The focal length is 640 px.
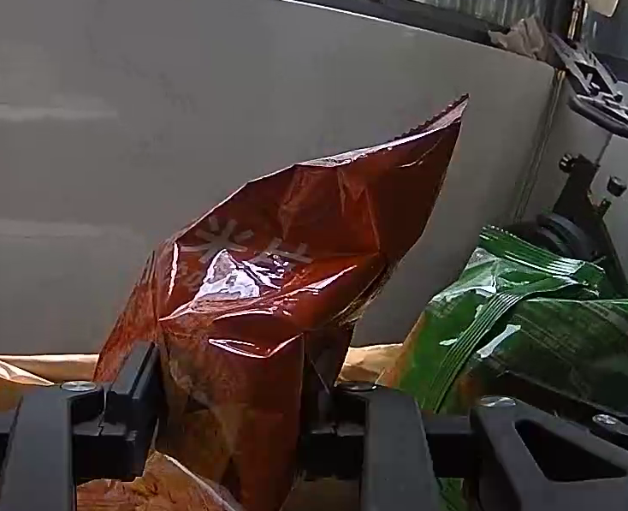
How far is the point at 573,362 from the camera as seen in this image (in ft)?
0.631

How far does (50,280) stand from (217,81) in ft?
1.989

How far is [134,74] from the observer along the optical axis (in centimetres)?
131.9

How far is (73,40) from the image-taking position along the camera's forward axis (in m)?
1.225

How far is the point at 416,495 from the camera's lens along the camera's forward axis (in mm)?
75

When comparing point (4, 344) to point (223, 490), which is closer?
point (223, 490)

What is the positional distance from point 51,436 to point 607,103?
5.372 ft

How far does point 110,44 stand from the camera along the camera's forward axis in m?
1.269

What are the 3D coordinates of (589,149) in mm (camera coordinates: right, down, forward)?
(749, -268, 1601)

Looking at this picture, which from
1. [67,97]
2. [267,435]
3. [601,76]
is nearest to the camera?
[267,435]

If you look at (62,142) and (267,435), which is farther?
(62,142)

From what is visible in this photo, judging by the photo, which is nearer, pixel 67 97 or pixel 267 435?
pixel 267 435

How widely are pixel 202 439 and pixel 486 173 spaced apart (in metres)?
1.910

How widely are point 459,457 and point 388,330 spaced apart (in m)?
1.893

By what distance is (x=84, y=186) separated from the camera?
1.359 metres

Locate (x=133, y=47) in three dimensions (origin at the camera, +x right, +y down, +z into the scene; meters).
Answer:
(-0.383, -0.449, 1.296)

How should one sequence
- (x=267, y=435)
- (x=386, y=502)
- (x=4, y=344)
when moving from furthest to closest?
(x=4, y=344)
(x=267, y=435)
(x=386, y=502)

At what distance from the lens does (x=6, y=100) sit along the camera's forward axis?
119.9 cm

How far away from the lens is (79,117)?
1.295 meters

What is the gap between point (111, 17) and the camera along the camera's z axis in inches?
49.11

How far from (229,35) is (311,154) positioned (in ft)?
1.238

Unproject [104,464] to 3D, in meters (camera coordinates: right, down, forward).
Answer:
(-0.034, 0.035, 0.099)

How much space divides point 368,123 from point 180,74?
533mm
